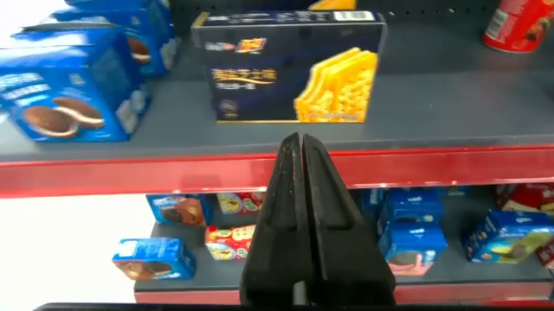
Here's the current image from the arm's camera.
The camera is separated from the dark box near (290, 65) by 24.0 centimetres.
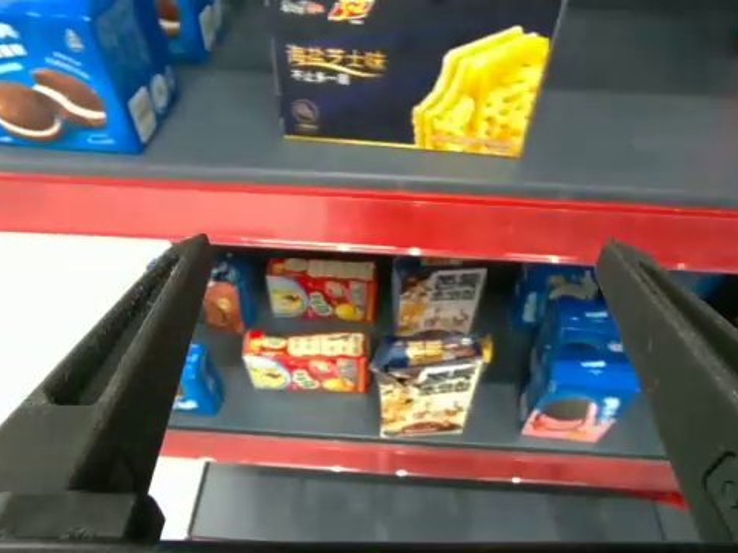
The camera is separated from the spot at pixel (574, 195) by 25.4 centimetres.
